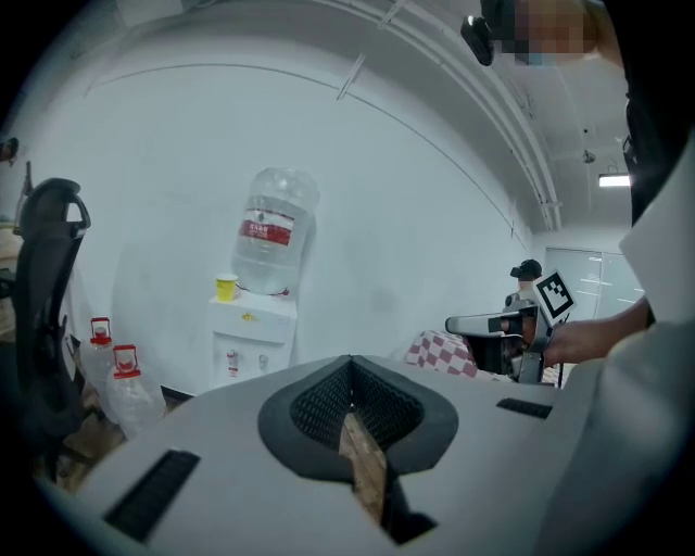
How far back from the lens is the spot at (279, 201)?
(1) 900 millimeters
(2) 493 millimeters
(2) 493 millimeters
What's the straight distance from the dispenser located at (250, 337) over to the spot at (416, 305)?
(1) 528 millimeters
(2) 3458 millimeters
(3) 988 millimeters
(4) 1848 millimeters
(3) 988 millimeters
Say whether the spot at (472, 242) is located less than 500 millimeters from the camera that shot this.
(1) Yes
(2) No
(2) No
I want to know how far the spot at (290, 315) is from the camera.
(1) 523 millimeters
(2) 1069 millimeters
(1) 523 millimeters
Please report the distance between the lens and the dispenser located at (250, 337).
(1) 237 millimeters
(2) 469 millimeters
(2) 469 millimeters
How far away from the viewer does the spot at (450, 282) sit?
(1) 1734 millimeters
(2) 2566 millimeters
(3) 1171 millimeters
(3) 1171 millimeters
